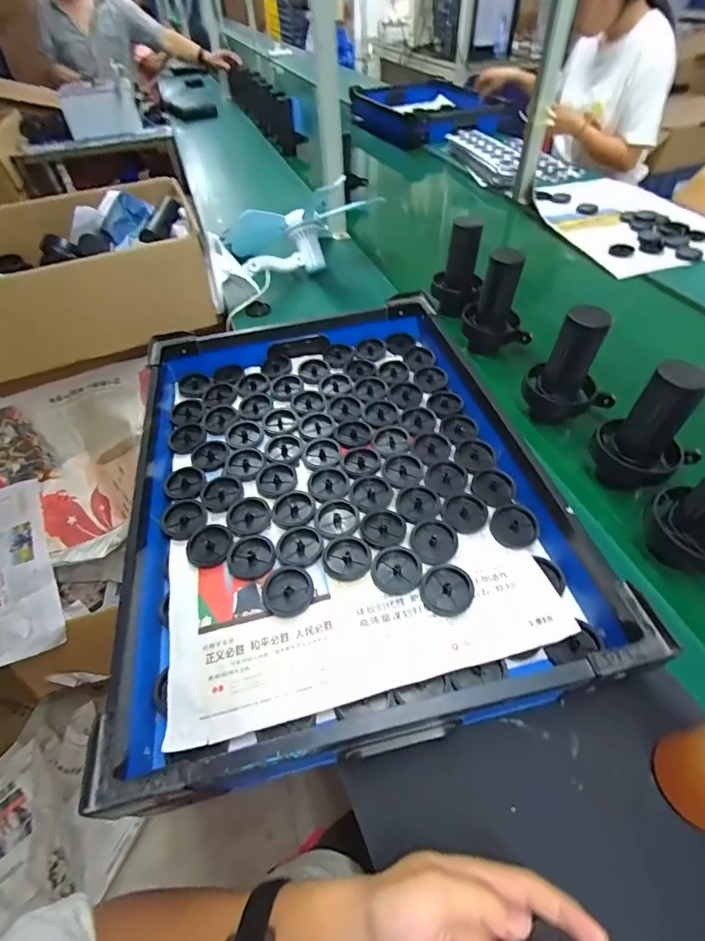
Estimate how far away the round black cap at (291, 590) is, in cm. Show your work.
Endpoints: (262, 593), (314, 593)
Physical span ≈ 5.5 cm
Apparent span = 314 - 262 = 52 px
Focal length ≈ 440 px
Depth = focal length * physical span / apparent span = 440 * 5.5 / 52 = 46.5 cm
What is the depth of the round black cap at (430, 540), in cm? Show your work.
Endpoints: (409, 542), (458, 542)
Physical span ≈ 5.4 cm
Apparent span = 458 - 409 = 49 px
Depth = focal length * physical span / apparent span = 440 * 5.4 / 49 = 48.5 cm
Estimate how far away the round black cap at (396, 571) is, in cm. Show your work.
Endpoints: (371, 571), (422, 571)
Physical span ≈ 5.4 cm
Apparent span = 422 - 371 = 51 px
Depth = focal length * physical span / apparent span = 440 * 5.4 / 51 = 46.6 cm
